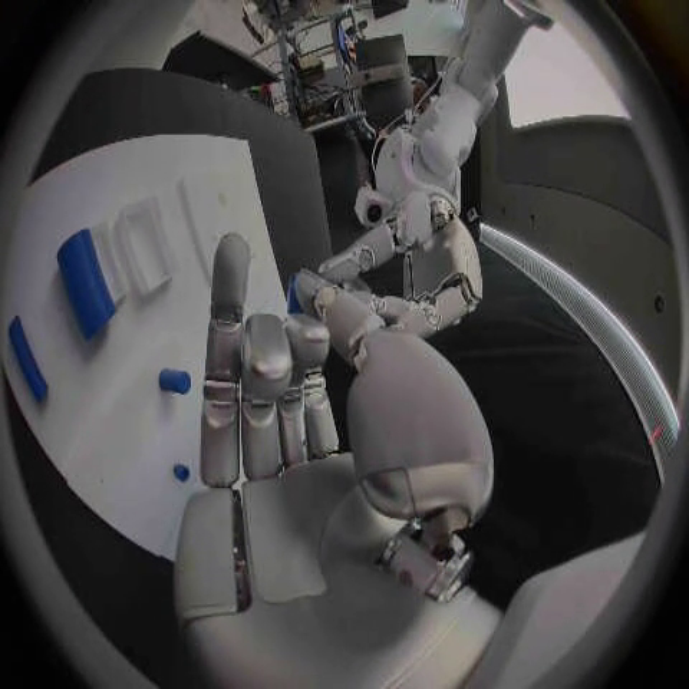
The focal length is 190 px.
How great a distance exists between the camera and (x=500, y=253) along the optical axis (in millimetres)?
1882

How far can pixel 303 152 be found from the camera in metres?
0.461

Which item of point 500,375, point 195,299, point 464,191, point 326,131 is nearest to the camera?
point 195,299

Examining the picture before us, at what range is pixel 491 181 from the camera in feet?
5.361

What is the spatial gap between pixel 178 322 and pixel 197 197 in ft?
0.395

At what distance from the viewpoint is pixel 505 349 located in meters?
0.890

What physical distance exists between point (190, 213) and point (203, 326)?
0.108m

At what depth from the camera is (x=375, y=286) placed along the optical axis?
5.563 feet

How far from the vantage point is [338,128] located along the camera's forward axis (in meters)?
0.961

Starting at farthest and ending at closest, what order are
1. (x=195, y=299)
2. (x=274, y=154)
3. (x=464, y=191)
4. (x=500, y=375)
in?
(x=464, y=191) > (x=500, y=375) > (x=274, y=154) > (x=195, y=299)

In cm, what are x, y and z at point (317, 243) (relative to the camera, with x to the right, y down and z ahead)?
(-7.3, -25.6, 58.2)

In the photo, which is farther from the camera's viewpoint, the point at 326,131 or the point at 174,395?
the point at 326,131

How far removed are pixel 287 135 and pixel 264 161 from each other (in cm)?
15.1

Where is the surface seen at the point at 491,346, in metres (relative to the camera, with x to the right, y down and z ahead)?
(0.890, 0.016, 0.939)

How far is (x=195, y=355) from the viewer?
0.179 metres

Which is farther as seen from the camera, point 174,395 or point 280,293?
point 280,293

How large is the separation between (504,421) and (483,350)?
1.313ft

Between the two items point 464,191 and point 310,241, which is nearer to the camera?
point 310,241

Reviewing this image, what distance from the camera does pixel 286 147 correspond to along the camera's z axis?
14.45 inches

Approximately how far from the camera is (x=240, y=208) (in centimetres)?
24.1

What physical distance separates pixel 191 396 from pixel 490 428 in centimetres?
94.3

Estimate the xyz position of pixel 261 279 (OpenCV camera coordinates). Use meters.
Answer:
(-0.133, -0.087, 0.302)

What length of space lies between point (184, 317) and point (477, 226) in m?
3.362
